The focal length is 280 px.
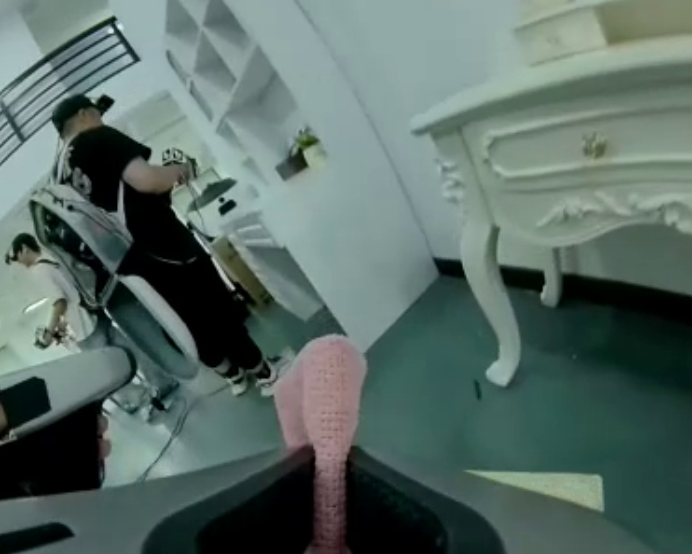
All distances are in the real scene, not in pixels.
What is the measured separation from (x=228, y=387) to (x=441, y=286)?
138.6 centimetres

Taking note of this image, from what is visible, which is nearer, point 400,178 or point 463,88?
point 463,88

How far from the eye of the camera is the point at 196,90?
4.607ft

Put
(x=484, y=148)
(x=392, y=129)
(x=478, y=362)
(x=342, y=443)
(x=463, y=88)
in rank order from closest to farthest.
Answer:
(x=342, y=443), (x=484, y=148), (x=463, y=88), (x=478, y=362), (x=392, y=129)

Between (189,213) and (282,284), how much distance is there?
4.566ft

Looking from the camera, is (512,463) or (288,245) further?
(288,245)

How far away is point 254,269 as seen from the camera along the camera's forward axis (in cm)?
181.4

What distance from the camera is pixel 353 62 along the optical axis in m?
0.941

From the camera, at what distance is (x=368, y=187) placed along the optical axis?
1.131 metres

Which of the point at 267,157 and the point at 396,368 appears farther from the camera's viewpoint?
the point at 267,157

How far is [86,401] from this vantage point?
0.339 ft

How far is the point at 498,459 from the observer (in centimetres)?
59.7

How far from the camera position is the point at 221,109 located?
1430 millimetres

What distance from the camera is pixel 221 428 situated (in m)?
1.304

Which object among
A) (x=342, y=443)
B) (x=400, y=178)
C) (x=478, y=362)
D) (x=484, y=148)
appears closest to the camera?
(x=342, y=443)

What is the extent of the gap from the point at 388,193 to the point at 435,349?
2.195 ft

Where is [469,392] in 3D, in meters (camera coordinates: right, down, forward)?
(0.396, 0.359, 0.811)

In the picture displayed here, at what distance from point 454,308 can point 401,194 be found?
1.771 feet

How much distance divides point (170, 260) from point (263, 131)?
101.2cm

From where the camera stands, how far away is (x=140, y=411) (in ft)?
6.379

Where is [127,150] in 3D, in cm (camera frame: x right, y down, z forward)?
(-78.2, -48.6, 83.8)

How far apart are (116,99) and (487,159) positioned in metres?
3.612

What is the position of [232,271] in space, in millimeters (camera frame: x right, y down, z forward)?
(-892, -56, 2123)
